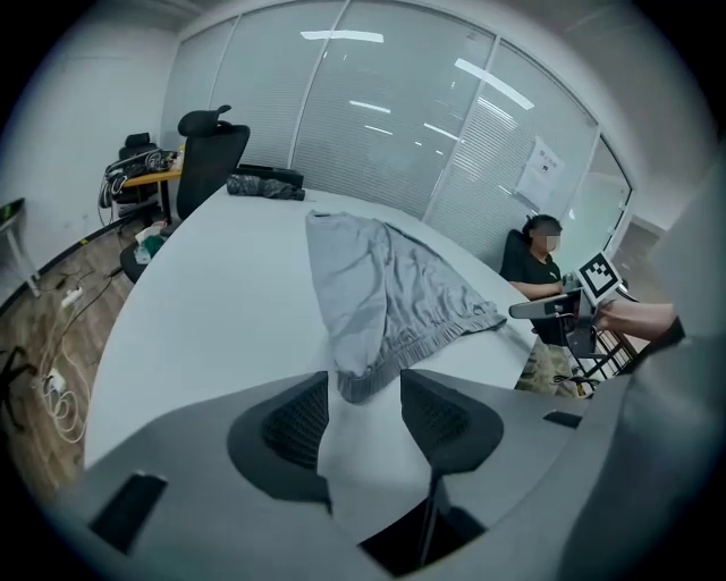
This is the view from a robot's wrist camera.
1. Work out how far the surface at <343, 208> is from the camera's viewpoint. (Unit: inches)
~23.7 in
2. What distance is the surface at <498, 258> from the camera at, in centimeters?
~117.2 cm
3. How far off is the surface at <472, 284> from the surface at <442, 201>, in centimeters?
~92.4 cm
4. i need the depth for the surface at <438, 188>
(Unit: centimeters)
~101.4 cm
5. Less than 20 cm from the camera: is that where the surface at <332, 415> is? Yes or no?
Yes
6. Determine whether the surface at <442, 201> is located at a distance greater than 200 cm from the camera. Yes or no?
No
